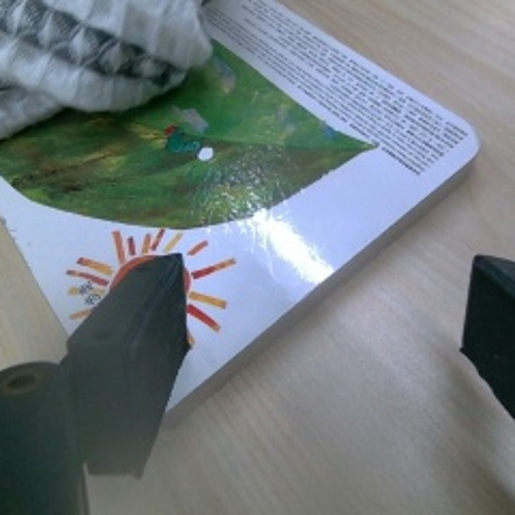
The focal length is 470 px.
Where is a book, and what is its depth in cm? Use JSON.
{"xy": [260, 174], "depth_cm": 14.1}
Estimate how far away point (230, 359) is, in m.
0.114
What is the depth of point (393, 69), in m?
0.171
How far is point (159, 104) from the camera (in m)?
0.161
